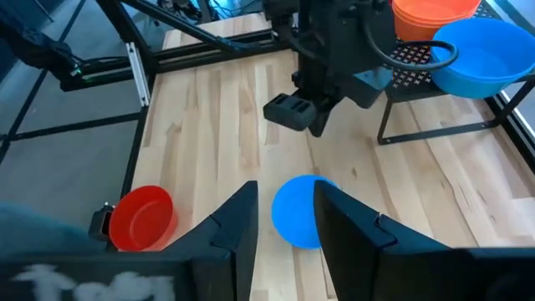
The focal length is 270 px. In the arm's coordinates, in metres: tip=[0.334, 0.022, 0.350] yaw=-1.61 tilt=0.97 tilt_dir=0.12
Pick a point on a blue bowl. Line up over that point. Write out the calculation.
Blue bowl: at (495, 44)
Spot straight below the gripper: (327, 292)
Error right in the image ≈ 0.277 m
Error up in the image ≈ 0.289 m
Image right, in the arm's axes = (cos(yaw), sin(yaw)) = (cos(-1.61), sin(-1.61)) = (-0.039, -0.999)
Image up, in the arm's axes = (-sin(yaw), cos(yaw)) = (0.999, -0.039)
Move = error right × image right + error up × image up = 0.277 × (-0.039, -0.999) + 0.289 × (0.999, -0.039) = (0.278, -0.288) m
New position = tip + move = (0.334, 0.022) + (0.278, -0.288) = (0.612, -0.266) m
Distance to move = √(0.278² + (-0.288)²) = 0.400 m
Lined up before moving (within 0.02 m)? 0.400 ≥ 0.02, so no
